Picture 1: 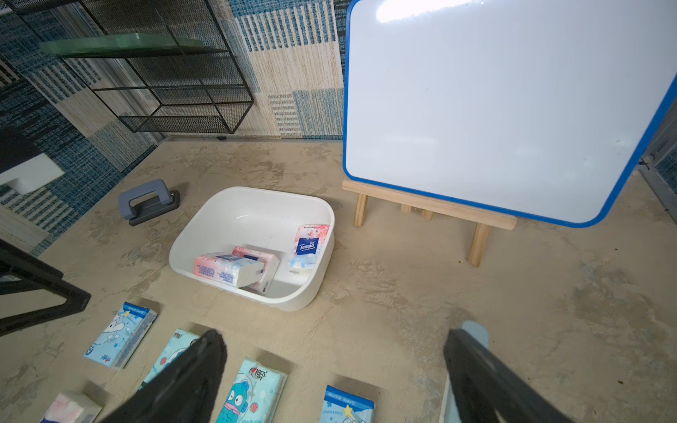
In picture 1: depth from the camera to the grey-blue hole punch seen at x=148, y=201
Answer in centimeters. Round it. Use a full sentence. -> From where the picture was taken, the grey-blue hole punch seen at x=148, y=201 is about 54 centimeters away.
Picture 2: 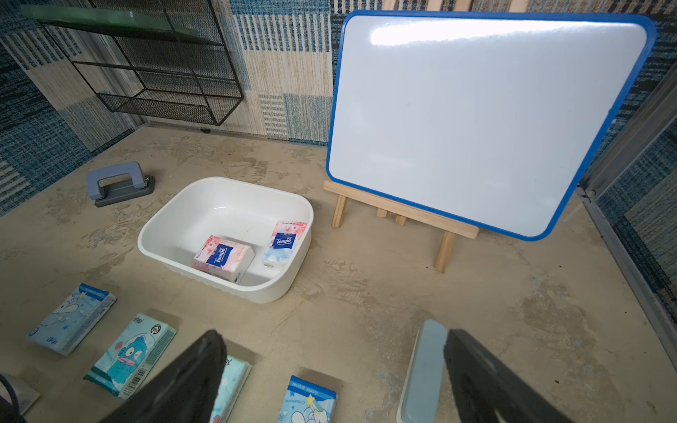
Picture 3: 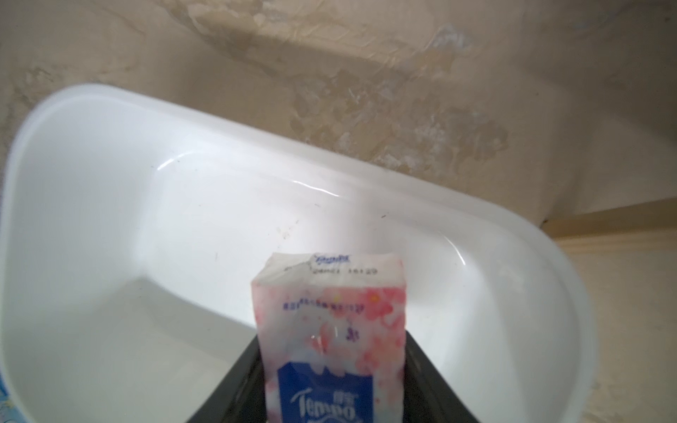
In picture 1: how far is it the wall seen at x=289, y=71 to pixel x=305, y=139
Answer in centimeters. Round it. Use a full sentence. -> The 3D distance between the wall seen at x=289, y=71 and pixel x=305, y=139 comes to 16 centimeters.
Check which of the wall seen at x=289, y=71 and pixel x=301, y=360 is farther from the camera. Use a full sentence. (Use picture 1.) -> As for the wall seen at x=289, y=71 and pixel x=301, y=360, the farther away is the wall seen at x=289, y=71.
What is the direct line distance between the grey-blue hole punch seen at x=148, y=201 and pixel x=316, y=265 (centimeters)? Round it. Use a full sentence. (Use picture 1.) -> The vector from the grey-blue hole punch seen at x=148, y=201 to pixel x=316, y=265 has a length of 47 centimeters.
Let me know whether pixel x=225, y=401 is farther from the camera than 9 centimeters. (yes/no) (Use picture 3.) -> No
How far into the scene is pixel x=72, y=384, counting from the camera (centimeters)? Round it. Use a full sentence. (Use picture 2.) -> In camera coordinates, pixel x=72, y=384 has a depth of 29 centimeters.
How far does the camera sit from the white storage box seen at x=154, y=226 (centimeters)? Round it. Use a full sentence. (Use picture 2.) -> Seen from the camera, the white storage box seen at x=154, y=226 lies at a depth of 37 centimeters.
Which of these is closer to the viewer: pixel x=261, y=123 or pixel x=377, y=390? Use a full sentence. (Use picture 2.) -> Comparing pixel x=261, y=123 with pixel x=377, y=390, the nearer to the camera is pixel x=377, y=390.
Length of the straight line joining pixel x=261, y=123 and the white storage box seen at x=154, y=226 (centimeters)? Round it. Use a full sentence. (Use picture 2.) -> The white storage box seen at x=154, y=226 lies at a distance from pixel x=261, y=123 of about 38 centimeters.
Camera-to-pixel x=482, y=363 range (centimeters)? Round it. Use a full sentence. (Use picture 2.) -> The scene depth at pixel x=482, y=363 is 7 centimeters.
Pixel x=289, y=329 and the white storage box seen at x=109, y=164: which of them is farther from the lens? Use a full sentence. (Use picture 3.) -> Out of pixel x=289, y=329 and the white storage box seen at x=109, y=164, the one further from the camera is the white storage box seen at x=109, y=164.
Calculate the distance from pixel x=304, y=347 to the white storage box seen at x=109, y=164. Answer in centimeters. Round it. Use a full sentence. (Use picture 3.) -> The distance from pixel x=304, y=347 to the white storage box seen at x=109, y=164 is 16 centimeters.
